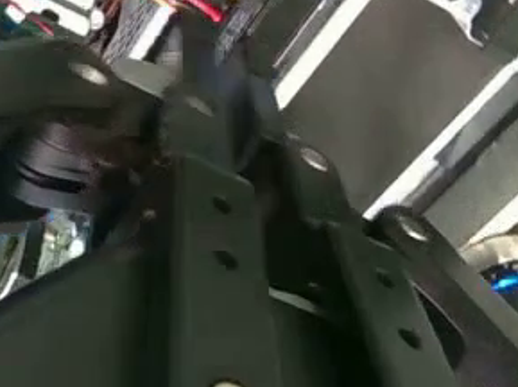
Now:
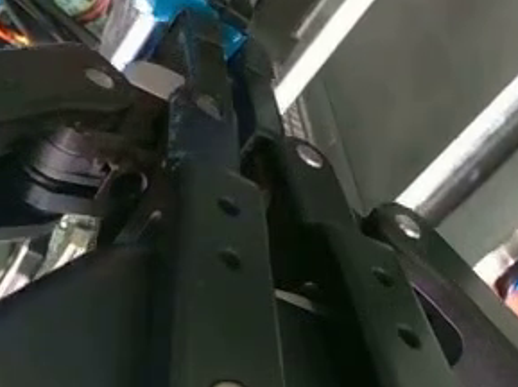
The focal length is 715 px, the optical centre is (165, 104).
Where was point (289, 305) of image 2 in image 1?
on the gripper
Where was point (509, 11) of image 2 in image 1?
[433, 78]
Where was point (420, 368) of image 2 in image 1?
on the gripper
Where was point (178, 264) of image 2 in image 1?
on the gripper
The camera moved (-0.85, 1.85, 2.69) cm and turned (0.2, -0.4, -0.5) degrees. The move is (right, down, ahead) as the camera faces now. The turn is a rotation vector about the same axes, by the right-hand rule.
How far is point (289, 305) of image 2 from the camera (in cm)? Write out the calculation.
Same point in image 1: it moves with the camera, so can't triangulate
Depth by eye ~ 9.1 cm
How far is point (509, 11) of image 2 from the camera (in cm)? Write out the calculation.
Same point in image 1: (433, 78)
Lens distortion: small
With the camera's turn undone = (433, 78) rotated by (-0.2, 0.4, 0.5) degrees = (439, 83)
Parallax in y = 83 - 11 = 72 px
Pixels from centre = 83 - 104 = -21 px
Depth = (focal length * move down - pixels from centre * move ahead) / parallax = (715 * 1.85 - (-21) * 2.69) / 72 = (1322.75 - (-56.49)) / 72 = 1379.24 / 72 = 19.2 cm
